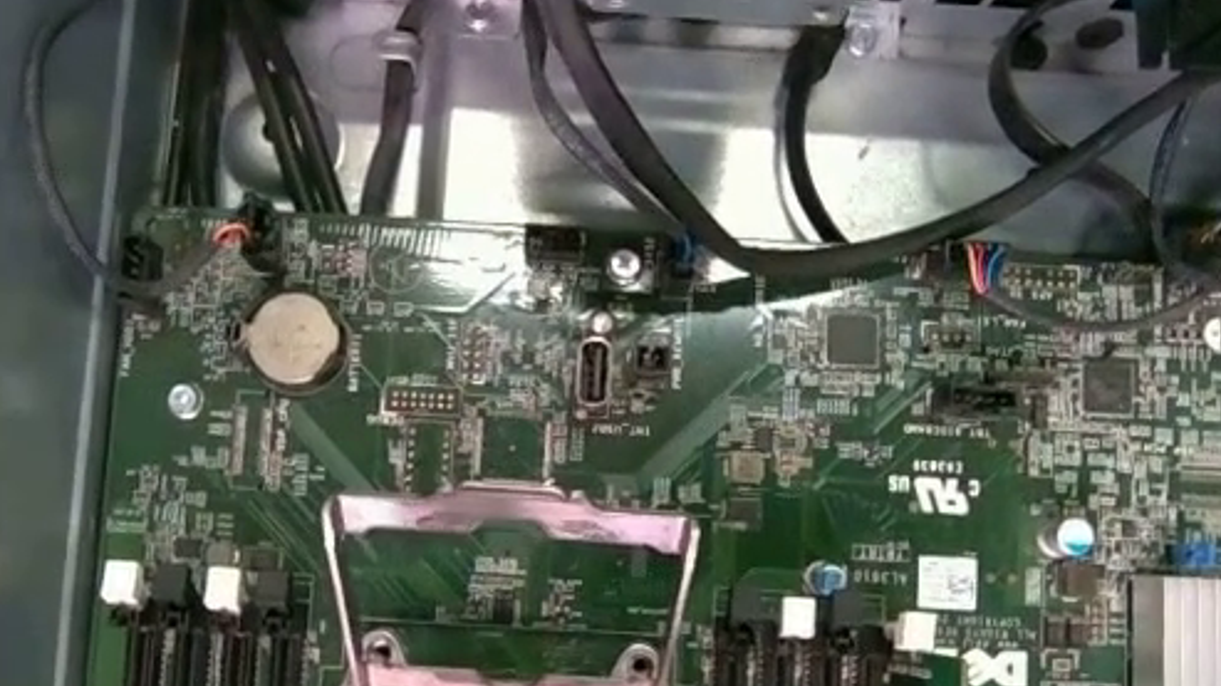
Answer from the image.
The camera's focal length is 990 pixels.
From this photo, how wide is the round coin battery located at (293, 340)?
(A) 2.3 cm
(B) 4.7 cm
(A) 2.3 cm
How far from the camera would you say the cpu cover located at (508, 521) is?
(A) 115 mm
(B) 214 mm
(B) 214 mm
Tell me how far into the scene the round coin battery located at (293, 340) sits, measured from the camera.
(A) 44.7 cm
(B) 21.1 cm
(B) 21.1 cm
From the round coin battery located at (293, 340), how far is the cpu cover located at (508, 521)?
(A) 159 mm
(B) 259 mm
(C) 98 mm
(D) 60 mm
(D) 60 mm
